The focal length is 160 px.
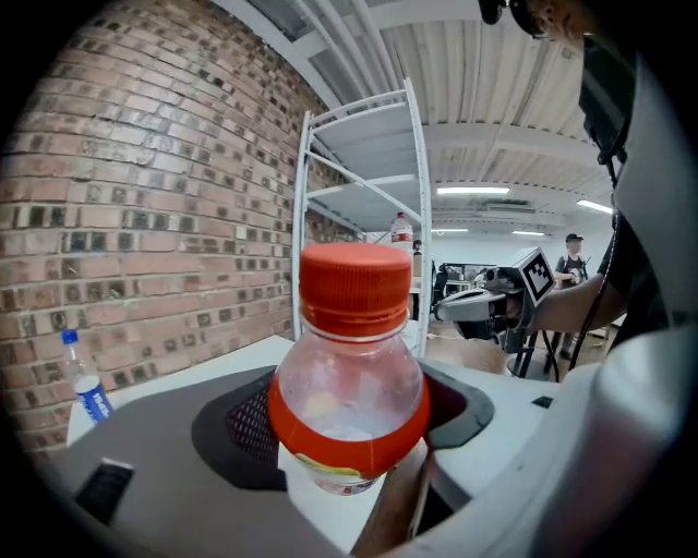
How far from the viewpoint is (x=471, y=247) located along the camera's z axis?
475.3 cm

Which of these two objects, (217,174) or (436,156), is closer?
(217,174)

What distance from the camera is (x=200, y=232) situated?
419 millimetres

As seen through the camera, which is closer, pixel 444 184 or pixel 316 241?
pixel 316 241

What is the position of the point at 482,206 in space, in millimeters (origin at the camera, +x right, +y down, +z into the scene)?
(3421, -1807, 3459)

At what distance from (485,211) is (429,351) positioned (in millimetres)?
3911

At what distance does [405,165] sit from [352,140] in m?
0.47

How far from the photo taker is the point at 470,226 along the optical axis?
4659 mm

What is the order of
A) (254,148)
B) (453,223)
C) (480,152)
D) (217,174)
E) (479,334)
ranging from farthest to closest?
(453,223), (480,152), (254,148), (217,174), (479,334)

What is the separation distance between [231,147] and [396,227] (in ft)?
2.63

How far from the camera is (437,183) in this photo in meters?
3.05

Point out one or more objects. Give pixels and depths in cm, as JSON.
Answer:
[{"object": "orange-capped bottle", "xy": [349, 360], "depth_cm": 6.5}]

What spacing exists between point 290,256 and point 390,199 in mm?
547

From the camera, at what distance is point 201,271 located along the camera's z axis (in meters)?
0.43

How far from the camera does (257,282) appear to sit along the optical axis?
25.35 inches

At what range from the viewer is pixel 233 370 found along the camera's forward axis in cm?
43.2

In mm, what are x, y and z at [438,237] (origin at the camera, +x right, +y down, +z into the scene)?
(3018, -1333, 5229)

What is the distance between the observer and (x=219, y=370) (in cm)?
41.1
